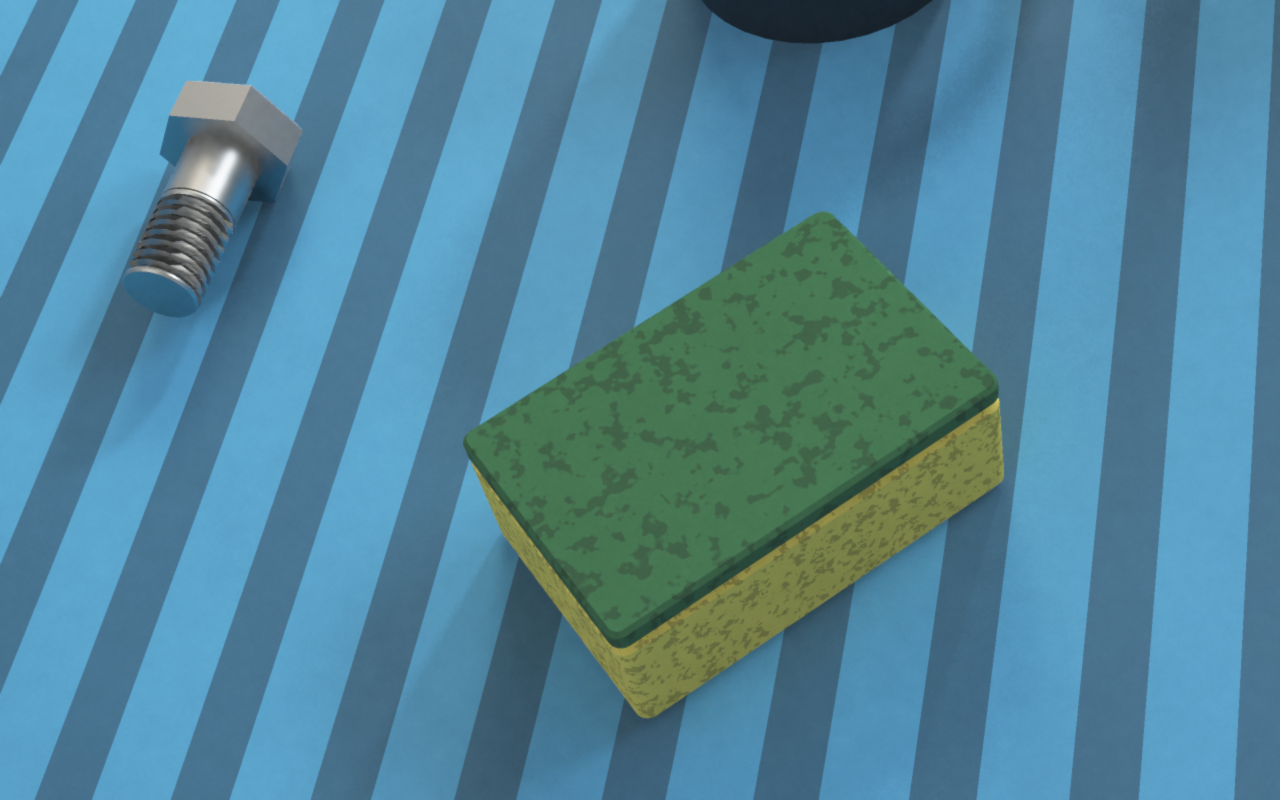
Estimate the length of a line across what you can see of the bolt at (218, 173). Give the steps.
Actual size ≈ 6.0 cm
Edge pixels: (169, 315), (249, 85)
Size in the image = sqrt((249 - 169)^2 + (315 - 85)^2) = 244 px
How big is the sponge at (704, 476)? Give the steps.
Actual size ≈ 9.9 cm
Edge pixels: (543, 586), (938, 319)
Size in the image = sqrt((938 - 543)^2 + (586 - 319)^2) = 477 px
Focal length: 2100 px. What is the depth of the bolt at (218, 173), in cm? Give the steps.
Depth = focal length * actual size / size in the image = 2100 * 6.0 / 244 = 51.6 cm
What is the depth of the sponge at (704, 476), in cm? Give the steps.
Depth = focal length * actual size / size in the image = 2100 * 9.9 / 477 = 43.6 cm
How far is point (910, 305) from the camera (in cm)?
43.8
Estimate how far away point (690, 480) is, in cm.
42.2
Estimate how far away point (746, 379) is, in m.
0.434
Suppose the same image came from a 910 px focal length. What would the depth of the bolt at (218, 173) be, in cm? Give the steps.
Depth = focal length * actual size / size in the image = 910 * 6.0 / 244 = 22.4 cm
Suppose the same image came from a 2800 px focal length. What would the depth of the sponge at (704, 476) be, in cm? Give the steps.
Depth = focal length * actual size / size in the image = 2800 * 9.9 / 477 = 58.1 cm
